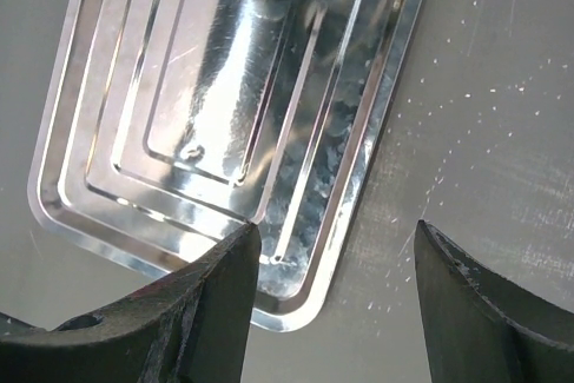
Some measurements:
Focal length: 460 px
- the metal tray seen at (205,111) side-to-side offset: left: 10 centimeters
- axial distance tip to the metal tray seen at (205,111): 17 centimeters
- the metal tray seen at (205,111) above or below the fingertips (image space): above
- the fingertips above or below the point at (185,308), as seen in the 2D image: above
